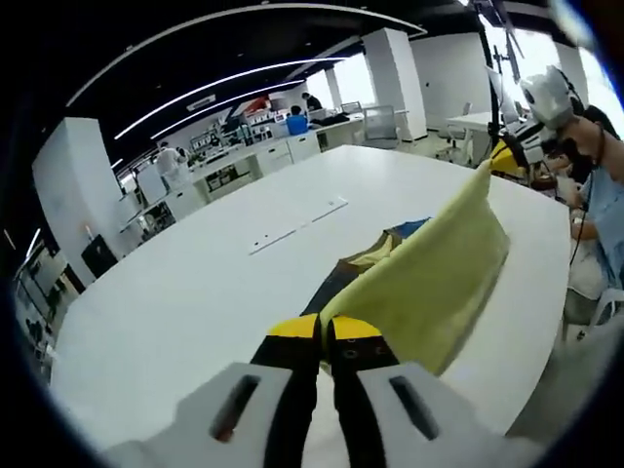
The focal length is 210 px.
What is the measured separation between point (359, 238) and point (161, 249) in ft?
2.541

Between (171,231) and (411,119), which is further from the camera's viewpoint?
(411,119)

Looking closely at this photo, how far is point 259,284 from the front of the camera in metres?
0.379

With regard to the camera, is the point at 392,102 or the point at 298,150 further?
the point at 392,102

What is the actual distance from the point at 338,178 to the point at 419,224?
1.302 feet

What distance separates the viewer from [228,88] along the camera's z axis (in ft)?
15.597

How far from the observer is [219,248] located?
533 mm

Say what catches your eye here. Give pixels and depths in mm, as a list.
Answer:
- white table (175, 292): 409 mm
- thin pale strip (296, 223): 532 mm

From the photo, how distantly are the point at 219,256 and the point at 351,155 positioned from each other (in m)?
0.758

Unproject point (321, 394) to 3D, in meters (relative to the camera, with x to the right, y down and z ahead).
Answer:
(0.000, 0.197, 0.189)

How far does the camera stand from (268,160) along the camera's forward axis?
2.239 m

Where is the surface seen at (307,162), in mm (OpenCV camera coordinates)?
(-72, -357, 1047)

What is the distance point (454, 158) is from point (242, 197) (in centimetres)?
316.4

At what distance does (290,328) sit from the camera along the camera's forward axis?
0.318ft

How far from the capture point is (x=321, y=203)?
59.6 cm

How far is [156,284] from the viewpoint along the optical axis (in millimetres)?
461

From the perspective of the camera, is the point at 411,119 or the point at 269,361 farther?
the point at 411,119

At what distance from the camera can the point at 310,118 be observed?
3.404 metres
